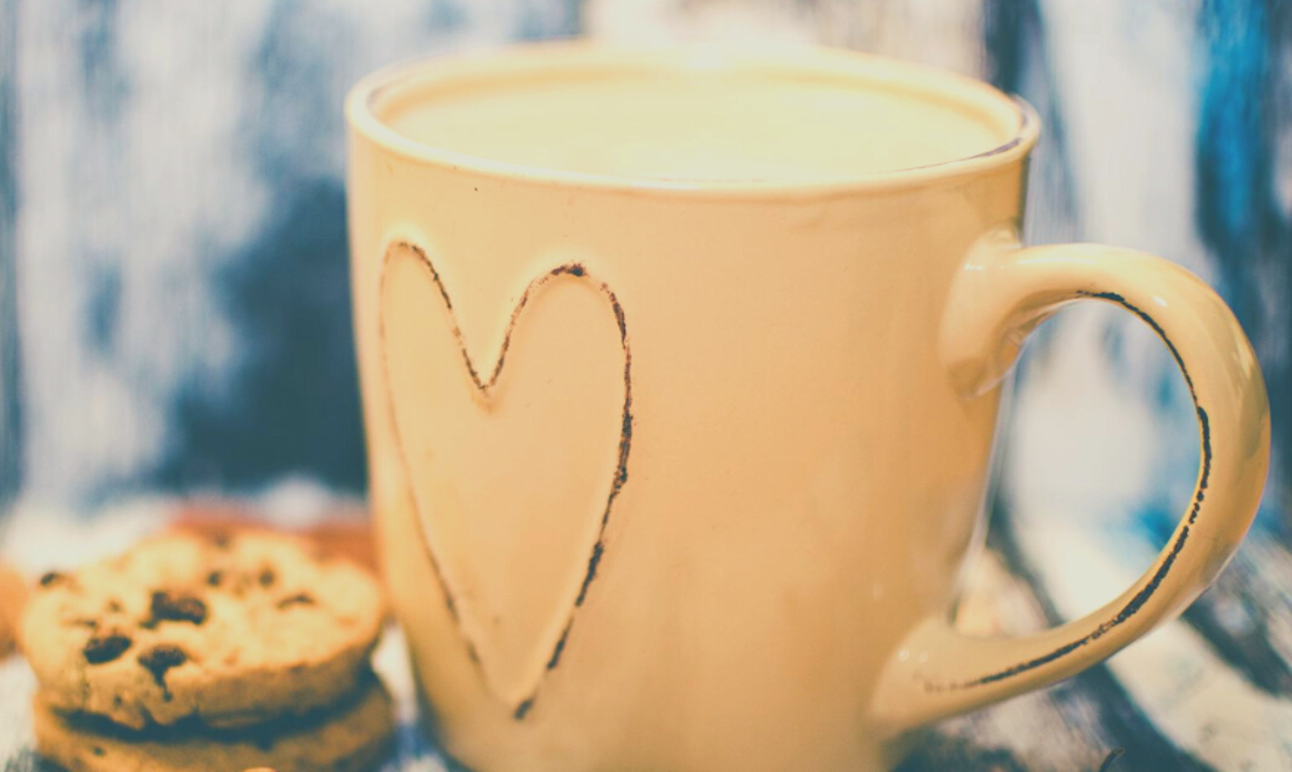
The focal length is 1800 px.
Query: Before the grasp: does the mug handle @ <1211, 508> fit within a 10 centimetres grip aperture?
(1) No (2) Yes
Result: 2
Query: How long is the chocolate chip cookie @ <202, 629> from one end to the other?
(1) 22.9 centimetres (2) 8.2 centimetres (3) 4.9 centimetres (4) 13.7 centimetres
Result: 3
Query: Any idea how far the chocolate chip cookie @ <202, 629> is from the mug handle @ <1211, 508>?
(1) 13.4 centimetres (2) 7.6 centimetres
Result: 1
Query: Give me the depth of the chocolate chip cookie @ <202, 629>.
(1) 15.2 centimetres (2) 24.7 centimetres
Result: 2
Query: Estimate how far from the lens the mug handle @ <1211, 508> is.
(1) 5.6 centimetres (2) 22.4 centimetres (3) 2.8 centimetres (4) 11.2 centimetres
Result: 2
